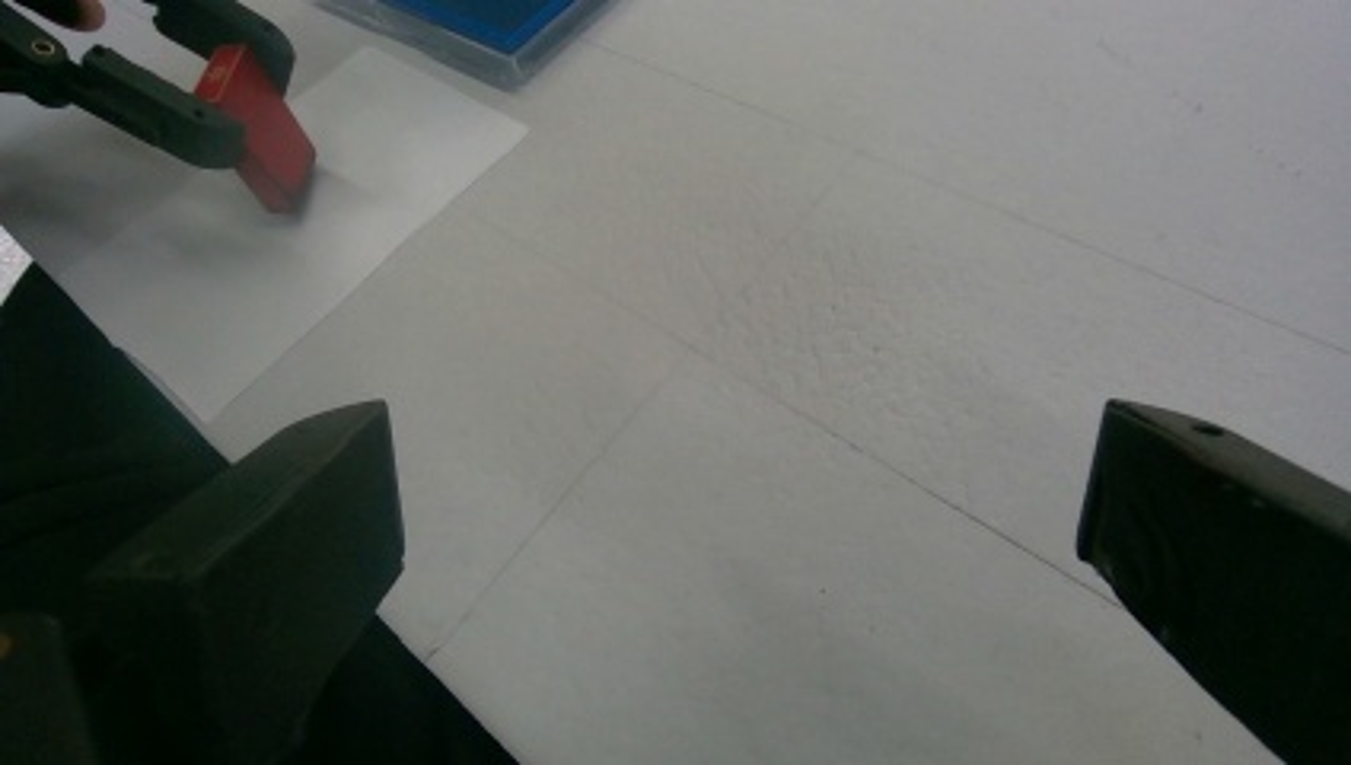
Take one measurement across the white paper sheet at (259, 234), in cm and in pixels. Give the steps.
Real span ≈ 14.9 cm
Edge pixels: (128, 353), (431, 80)
Span in the image = √((431 - 128)² + (353 - 80)²) = 408 px
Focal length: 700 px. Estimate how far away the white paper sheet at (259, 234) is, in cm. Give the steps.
Distance from the camera = focal length · real span / span in the image = 700 · 14.9 / 408 = 25.6 cm
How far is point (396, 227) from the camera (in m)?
0.242
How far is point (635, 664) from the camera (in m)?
0.164
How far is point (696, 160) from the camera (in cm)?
23.9
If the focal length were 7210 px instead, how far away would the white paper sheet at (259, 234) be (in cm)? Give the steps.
Distance from the camera = focal length · real span / span in the image = 7210 · 14.9 / 408 = 263.3 cm
